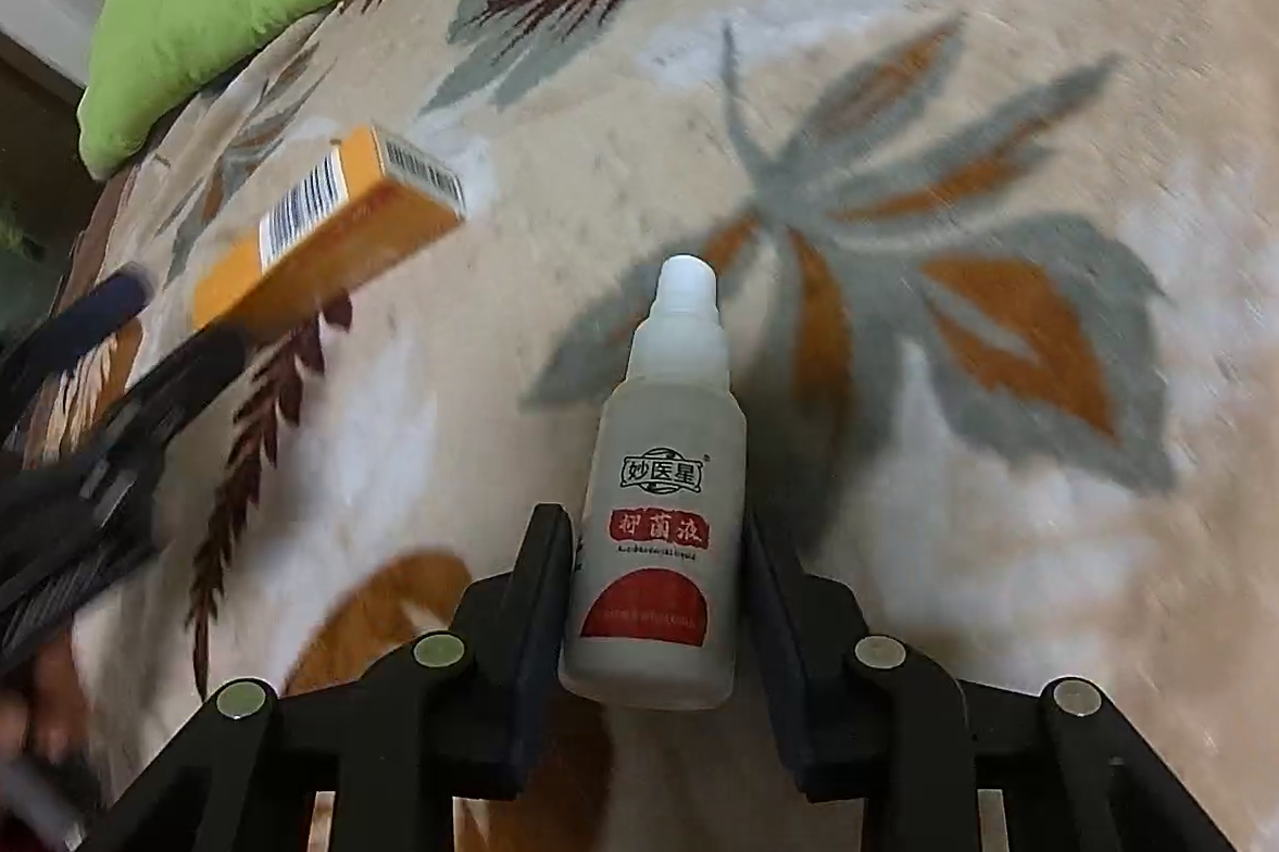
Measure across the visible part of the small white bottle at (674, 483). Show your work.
Actual size ≈ 2.7 cm
Opposite edges: (590, 474), (745, 491)
Size in the image = √((745 − 590)² + (491 − 474)²) = 156 px
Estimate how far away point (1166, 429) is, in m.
0.10
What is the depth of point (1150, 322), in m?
0.11
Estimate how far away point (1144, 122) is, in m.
0.12
